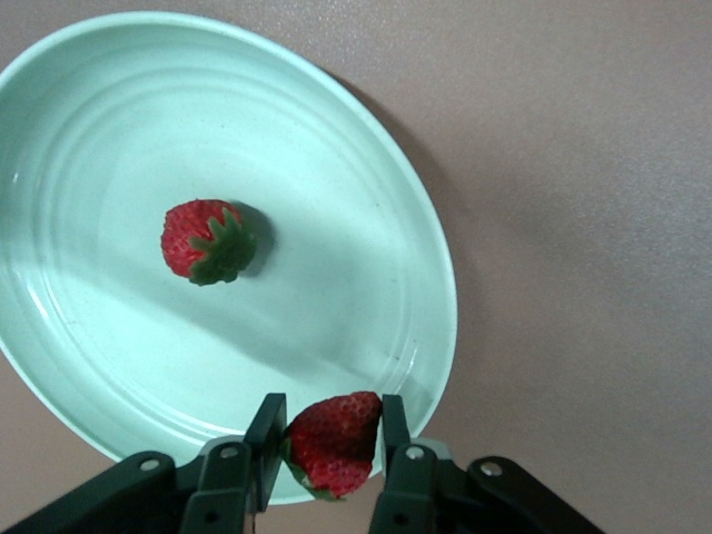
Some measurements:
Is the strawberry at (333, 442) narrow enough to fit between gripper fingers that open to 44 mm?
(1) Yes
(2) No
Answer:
1
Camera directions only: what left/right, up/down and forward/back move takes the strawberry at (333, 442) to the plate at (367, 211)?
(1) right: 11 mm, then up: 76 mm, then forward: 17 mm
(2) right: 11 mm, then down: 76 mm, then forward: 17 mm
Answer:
1
